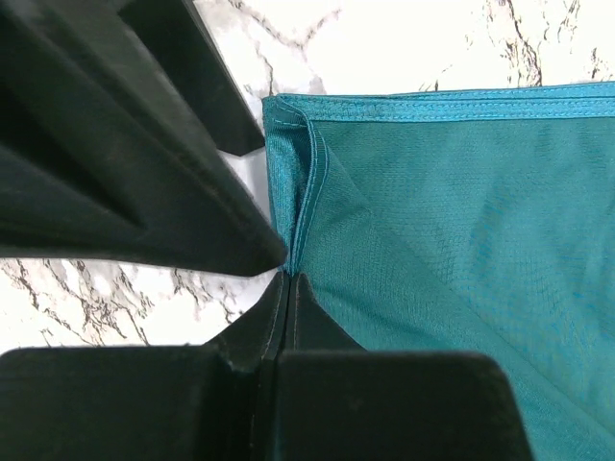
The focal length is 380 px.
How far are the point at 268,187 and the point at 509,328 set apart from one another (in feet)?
0.456

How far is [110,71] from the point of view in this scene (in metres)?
0.053

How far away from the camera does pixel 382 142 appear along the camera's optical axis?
0.168 metres

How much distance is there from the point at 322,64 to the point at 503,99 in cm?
8.2

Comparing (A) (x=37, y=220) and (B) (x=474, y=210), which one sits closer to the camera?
(A) (x=37, y=220)

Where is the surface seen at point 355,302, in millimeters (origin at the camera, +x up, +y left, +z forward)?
(-31, -21, 175)

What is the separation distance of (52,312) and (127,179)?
0.453 feet

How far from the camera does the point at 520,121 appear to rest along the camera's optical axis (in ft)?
0.559

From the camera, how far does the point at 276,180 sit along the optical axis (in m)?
0.158

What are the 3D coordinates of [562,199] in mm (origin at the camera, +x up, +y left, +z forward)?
(17, -119, 176)

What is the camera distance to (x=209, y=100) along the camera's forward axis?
0.145 meters

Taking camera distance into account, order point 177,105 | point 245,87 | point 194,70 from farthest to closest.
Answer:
point 245,87 → point 194,70 → point 177,105

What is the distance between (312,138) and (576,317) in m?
0.160

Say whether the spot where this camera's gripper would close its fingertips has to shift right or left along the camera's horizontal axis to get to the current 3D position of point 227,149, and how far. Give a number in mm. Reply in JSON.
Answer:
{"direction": "left", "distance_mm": 28}

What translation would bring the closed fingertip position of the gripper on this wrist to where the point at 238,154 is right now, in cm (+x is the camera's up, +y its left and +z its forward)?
(5.3, 2.4, 1.2)

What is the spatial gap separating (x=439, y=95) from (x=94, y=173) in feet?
0.469

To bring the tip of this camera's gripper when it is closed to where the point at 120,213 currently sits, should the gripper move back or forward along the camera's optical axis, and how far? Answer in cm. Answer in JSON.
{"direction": "back", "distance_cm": 7.0}

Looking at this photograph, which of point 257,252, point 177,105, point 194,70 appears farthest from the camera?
point 194,70

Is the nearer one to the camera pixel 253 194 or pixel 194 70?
pixel 194 70

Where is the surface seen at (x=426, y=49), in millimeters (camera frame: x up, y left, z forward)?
(80, -50, 161)

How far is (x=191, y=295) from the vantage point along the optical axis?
175mm

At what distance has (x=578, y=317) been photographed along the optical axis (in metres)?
0.189

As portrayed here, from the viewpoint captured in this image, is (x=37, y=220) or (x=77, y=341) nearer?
(x=37, y=220)

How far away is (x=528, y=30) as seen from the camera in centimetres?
16.2

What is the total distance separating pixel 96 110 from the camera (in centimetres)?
6.1

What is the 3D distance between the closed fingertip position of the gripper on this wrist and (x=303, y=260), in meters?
0.018
